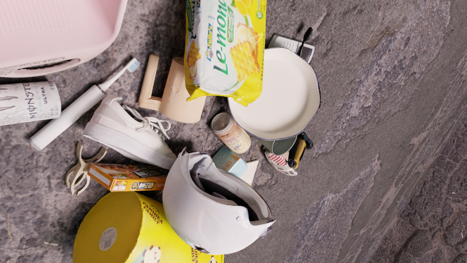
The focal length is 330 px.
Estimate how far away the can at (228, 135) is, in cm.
80.7
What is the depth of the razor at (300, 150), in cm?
97.8
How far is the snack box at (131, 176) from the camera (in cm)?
66.1
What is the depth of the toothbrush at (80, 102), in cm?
56.7
